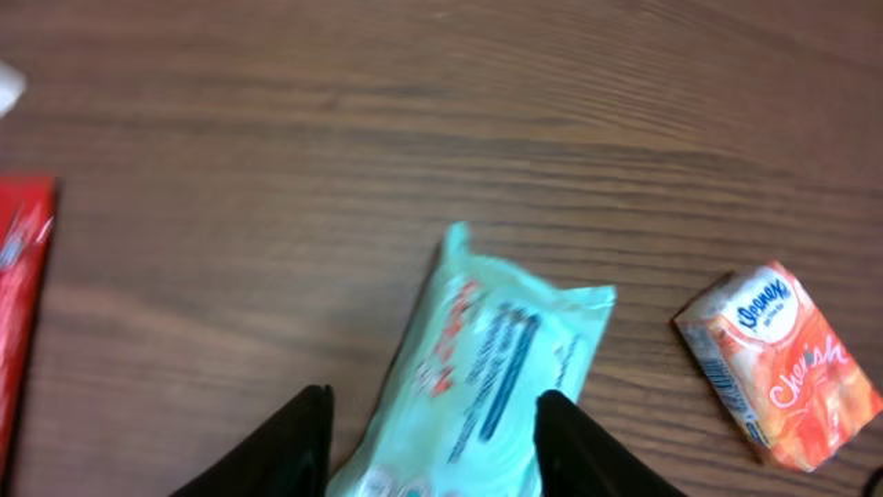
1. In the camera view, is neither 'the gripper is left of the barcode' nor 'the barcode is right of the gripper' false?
Yes.
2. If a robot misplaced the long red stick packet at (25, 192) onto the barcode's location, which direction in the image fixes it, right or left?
Left.
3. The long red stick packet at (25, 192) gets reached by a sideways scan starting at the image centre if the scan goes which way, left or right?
Left.
